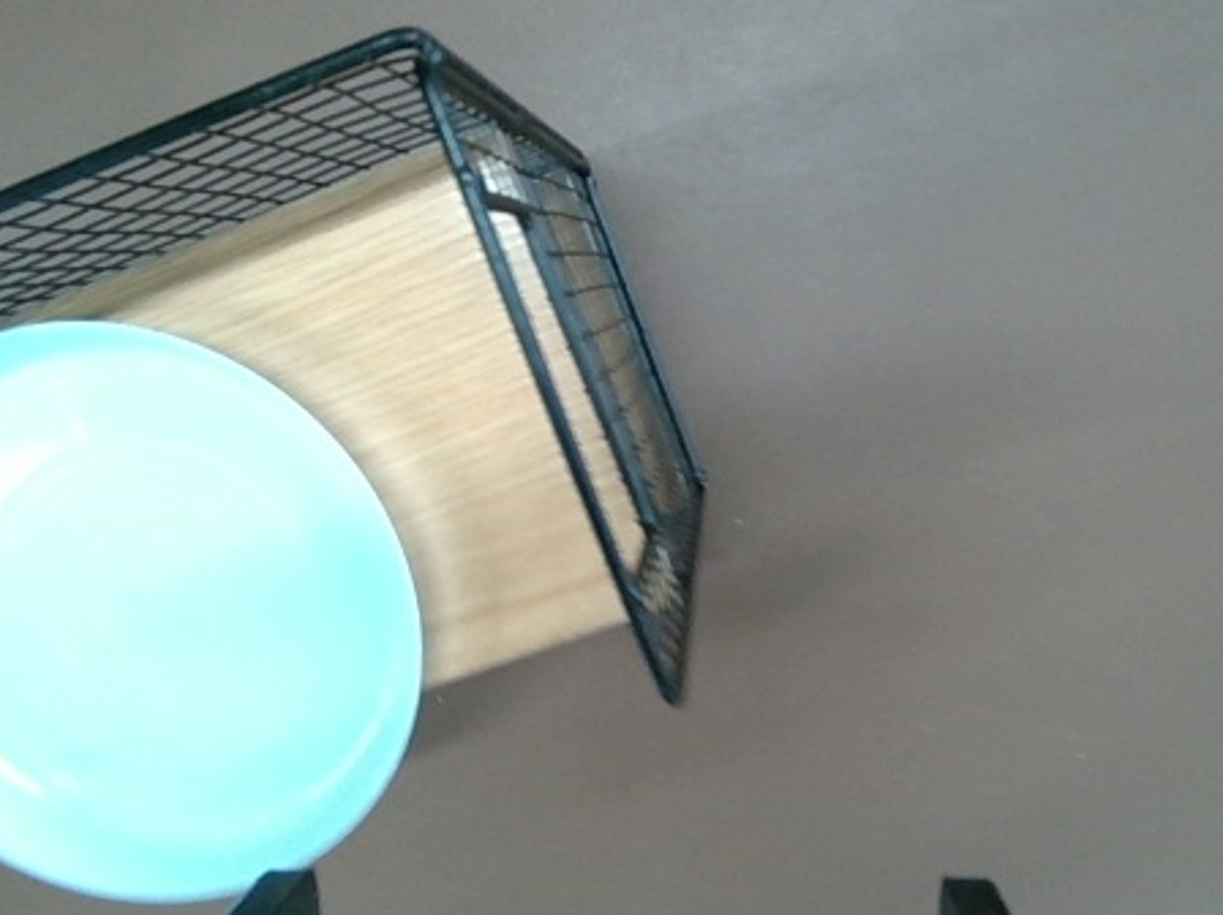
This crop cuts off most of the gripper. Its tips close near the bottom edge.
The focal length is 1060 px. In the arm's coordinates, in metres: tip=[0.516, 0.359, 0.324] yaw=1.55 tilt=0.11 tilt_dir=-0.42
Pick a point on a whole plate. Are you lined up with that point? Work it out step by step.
Whole plate: pixel (132, 652)
Where the gripper would land: (708, 497)
Error right in the image: about -0.180 m
Error up in the image: about -0.019 m
Image right, in the arm's axes = (cos(yaw), sin(yaw)) = (cos(1.55), sin(1.55)) = (0.021, 1.000)
Image up, in the arm's axes = (-sin(yaw), cos(yaw)) = (-1.000, 0.021)
Move = error right * image right + error up * image up = -0.180 * (0.021, 1.000) + (-0.019) * (-1.000, 0.021) = (0.015, -0.180) m
New position = tip + move = (0.516, 0.359) + (0.015, -0.180) = (0.531, 0.179) m
Distance to move = sqrt(0.015^2 + (-0.180)^2) = 0.181 m
Lined up (within 0.02 m)? 0.181 >= 0.02, so no
